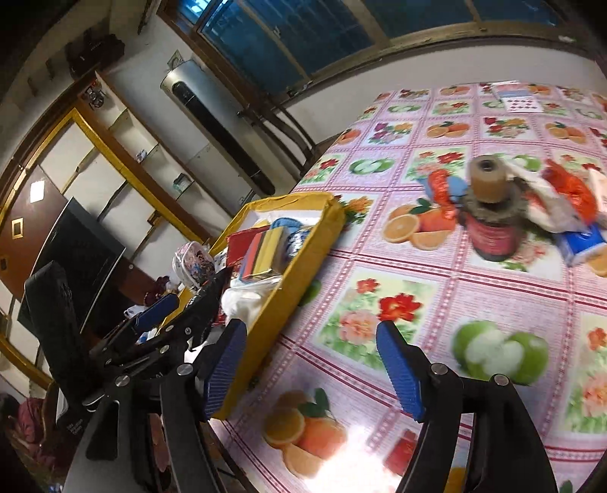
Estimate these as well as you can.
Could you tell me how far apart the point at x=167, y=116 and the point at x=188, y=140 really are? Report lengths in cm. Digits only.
33
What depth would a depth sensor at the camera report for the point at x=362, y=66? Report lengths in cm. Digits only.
101
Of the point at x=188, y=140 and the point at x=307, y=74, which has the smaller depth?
point at x=307, y=74
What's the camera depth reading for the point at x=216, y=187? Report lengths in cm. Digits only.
202
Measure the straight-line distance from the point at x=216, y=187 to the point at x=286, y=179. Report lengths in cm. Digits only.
68
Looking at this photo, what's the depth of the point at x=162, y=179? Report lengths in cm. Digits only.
164
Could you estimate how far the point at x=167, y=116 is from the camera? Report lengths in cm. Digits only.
150
